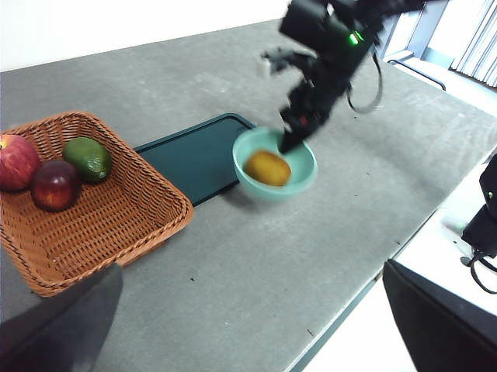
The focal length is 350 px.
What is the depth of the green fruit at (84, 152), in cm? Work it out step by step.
Physical size ~ 7.5 cm
Endpoints: (72, 138), (106, 178)
Apparent size = sqrt((106 - 72)**2 + (178 - 138)**2) = 52 px
Distance = focal length * physical size / apparent size = 350 * 7.5 / 52 = 50.5 cm
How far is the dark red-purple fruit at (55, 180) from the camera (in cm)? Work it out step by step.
Physical size ~ 6.7 cm
Endpoints: (55, 160), (55, 211)
Apparent size = 211 - 160 = 51 px
Distance = focal length * physical size / apparent size = 350 * 6.7 / 51 = 46.0 cm
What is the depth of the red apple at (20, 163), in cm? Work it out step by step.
Physical size ~ 7.3 cm
Endpoints: (20, 136), (20, 191)
Apparent size = 191 - 136 = 55 px
Distance = focal length * physical size / apparent size = 350 * 7.3 / 55 = 46.5 cm
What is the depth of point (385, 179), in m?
0.662
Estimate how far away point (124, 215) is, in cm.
49.6
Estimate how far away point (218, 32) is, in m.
1.043
